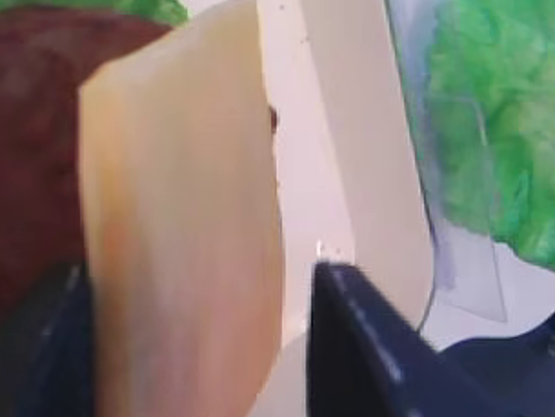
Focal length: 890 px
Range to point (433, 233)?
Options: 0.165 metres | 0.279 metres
0.279 metres

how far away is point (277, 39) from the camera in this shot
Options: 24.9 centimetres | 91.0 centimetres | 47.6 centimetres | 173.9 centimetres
24.9 centimetres

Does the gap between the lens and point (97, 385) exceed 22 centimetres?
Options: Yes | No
No

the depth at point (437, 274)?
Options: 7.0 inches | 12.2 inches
12.2 inches

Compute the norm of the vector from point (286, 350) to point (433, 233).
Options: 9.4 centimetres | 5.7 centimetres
5.7 centimetres

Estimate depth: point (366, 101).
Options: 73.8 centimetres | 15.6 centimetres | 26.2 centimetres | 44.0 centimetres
26.2 centimetres

